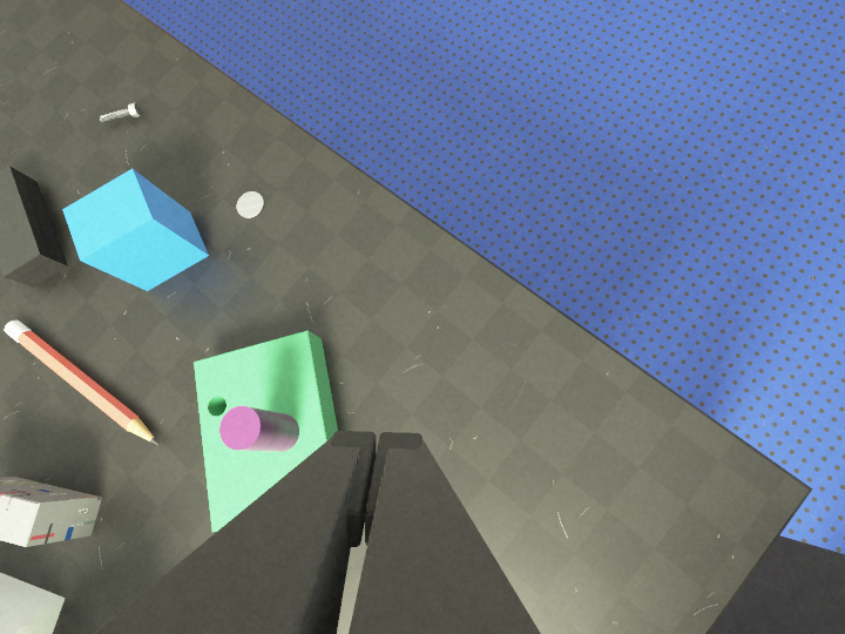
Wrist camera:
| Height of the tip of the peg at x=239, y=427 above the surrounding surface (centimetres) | 4.8 cm |
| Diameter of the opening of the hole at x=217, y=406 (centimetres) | 1.2 cm |
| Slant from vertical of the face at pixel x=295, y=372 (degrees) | 90 degrees |
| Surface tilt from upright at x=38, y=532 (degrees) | 0 degrees |
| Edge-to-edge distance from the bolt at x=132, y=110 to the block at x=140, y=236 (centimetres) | 9.3 cm |
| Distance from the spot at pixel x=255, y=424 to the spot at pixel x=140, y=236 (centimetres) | 14.4 cm |
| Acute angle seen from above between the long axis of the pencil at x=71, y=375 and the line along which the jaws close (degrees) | 31 degrees |
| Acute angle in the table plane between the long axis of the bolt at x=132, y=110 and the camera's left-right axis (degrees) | 10 degrees |
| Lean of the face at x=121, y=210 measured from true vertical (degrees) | 90 degrees |
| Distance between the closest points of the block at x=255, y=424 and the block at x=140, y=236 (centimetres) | 7.3 cm |
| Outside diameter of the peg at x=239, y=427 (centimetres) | 2.1 cm |
